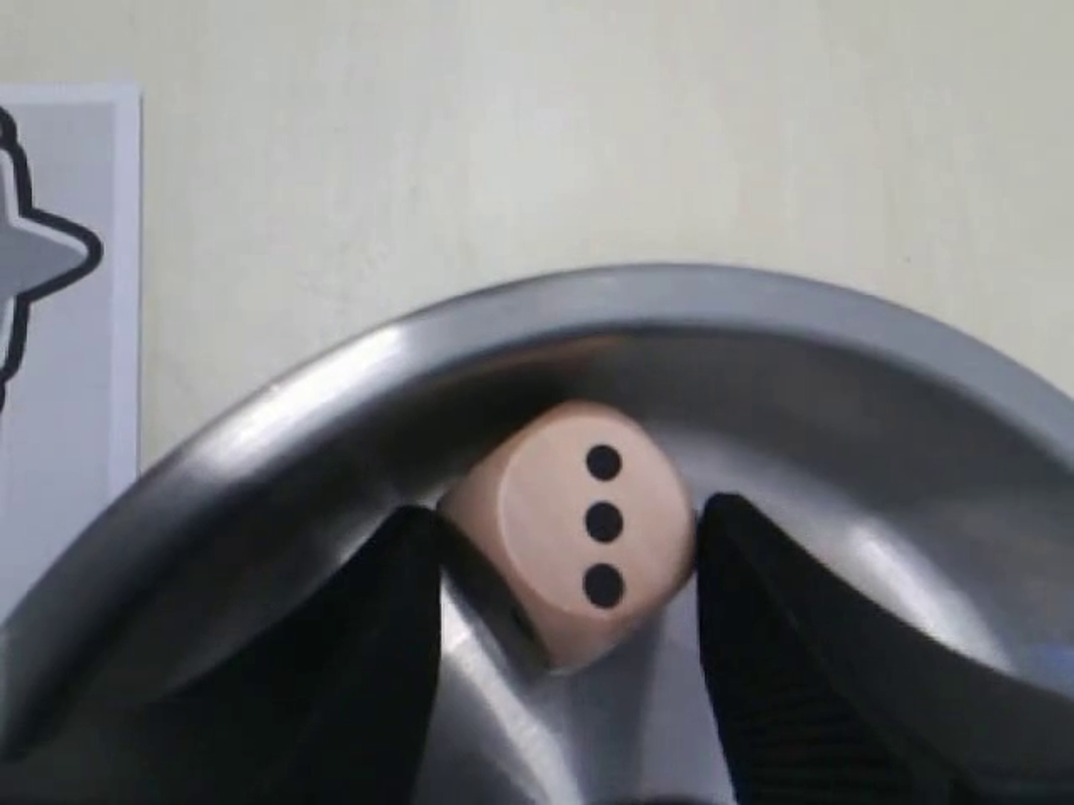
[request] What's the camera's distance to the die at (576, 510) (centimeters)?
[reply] 11.1 centimeters
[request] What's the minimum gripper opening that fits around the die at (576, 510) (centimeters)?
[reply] 2.9 centimeters
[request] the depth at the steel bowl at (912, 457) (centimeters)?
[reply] 12.9 centimeters
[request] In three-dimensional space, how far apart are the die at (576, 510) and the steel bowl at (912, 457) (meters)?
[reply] 0.056 meters
